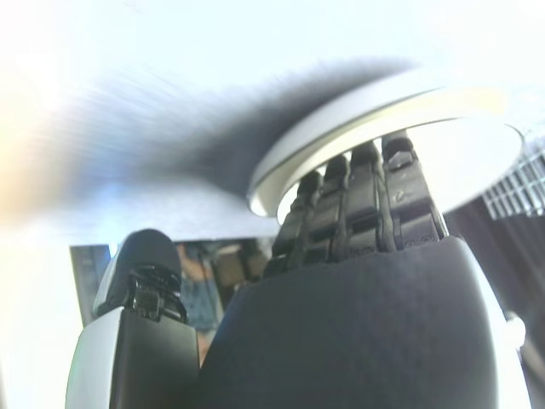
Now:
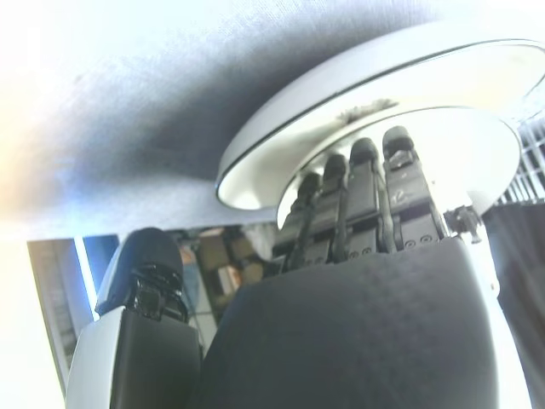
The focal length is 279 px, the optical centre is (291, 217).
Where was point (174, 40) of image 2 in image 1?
[229, 90]
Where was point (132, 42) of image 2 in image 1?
[201, 92]
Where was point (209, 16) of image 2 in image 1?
[254, 74]
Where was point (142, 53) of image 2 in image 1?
[206, 99]
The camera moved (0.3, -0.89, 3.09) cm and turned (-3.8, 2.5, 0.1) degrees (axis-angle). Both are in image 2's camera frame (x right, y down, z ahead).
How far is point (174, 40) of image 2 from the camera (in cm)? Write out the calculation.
Same point in image 1: (229, 90)
Lens distortion: small
With the camera's turn undone = (229, 90) rotated by (3.8, -2.5, -0.1) degrees = (214, 65)
Disparity in x = 214 - 174 = 40 px
Pixels from centre = 214 - 291 = -77 px
Depth = (focal length × move right - pixels from centre × move ahead) / disparity = (279 × 0.3 - (-77) × 3.09) / 40 = (83.7 - (-237.93)) / 40 = 321.63 / 40 = 8.0 cm
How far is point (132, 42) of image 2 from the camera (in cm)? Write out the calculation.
Same point in image 1: (201, 92)
Lens distortion: small
With the camera's turn undone = (201, 92) rotated by (3.8, -2.5, -0.1) degrees = (184, 67)
Disparity in x = 184 - 132 = 52 px
Pixels from centre = 184 - 291 = -107 px
Depth = (focal length × move right - pixels from centre × move ahead) / disparity = (279 × 0.3 - (-107) × 3.09) / 52 = (83.7 - (-330.63)) / 52 = 414.33 / 52 = 8.0 cm
